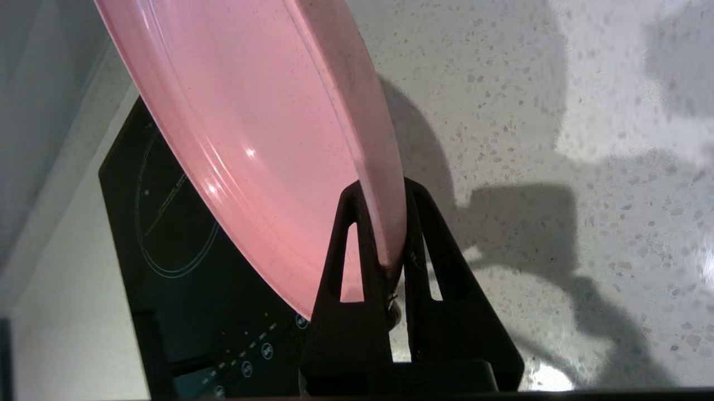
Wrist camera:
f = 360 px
**What's the camera's distance to point (210, 233)? Round it.**
Approx. 36 cm.

**From the camera's viewpoint, is point (536, 368) closer in than point (222, 369)?**
Yes.

**I need to know: is point (495, 293) nearer the camera than point (176, 338) is?**
Yes.

**How far is point (286, 370) from where the picture was taken? Round it.**
Approx. 28 cm.

**please estimate depth for point (271, 336)
Round it.**
Approx. 29 cm.

**Please determine how far apart point (536, 368) and point (176, 338) are. Round it.**
Approx. 35 cm.

